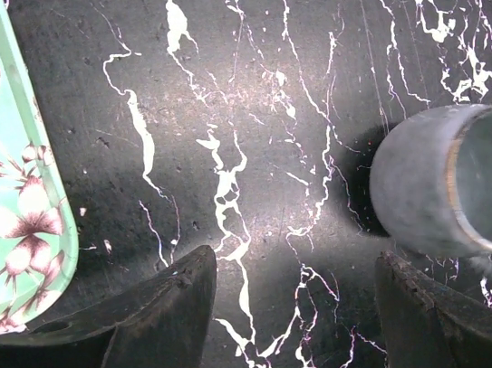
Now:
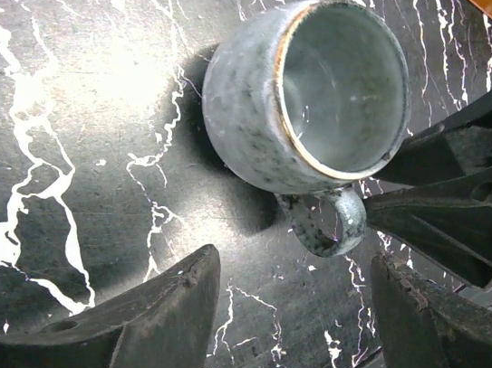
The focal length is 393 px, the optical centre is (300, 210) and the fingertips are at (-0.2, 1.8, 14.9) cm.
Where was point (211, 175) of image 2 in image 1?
[351, 241]
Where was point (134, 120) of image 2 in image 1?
[294, 200]
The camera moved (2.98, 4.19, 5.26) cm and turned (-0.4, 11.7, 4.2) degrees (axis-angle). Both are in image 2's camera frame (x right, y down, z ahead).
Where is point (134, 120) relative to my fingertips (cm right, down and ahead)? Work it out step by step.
Same point in image 1: (294, 200)
Lens distortion: small
With the camera's turn undone = (294, 200) rotated by (0.4, -11.7, -4.2) degrees = (212, 200)
Parallax in y = 200 - 120 = 80 px
Pixels from centre = 200 - 210 = -10 px
Depth = (focal length * move down - pixels from centre * move ahead) / parallax = (393 * 4.19 - (-10) * 5.26) / 80 = (1646.67 - (-52.6)) / 80 = 1699.27 / 80 = 21.2 cm
Right of the camera = (x - centre x) * depth / focal length = (134 - 300) * 21.2 / 393 = -9.0 cm
Down from the camera = (y - centre y) * depth / focal length = (120 - 210) * 21.2 / 393 = -4.9 cm
From the fingertips = (right, down, depth) - fingertips = (-9.0, -4.9, 21.2) - (-0.2, 1.8, 14.9) = (-8.8, -6.7, 6.3) cm
Between the fingers? no
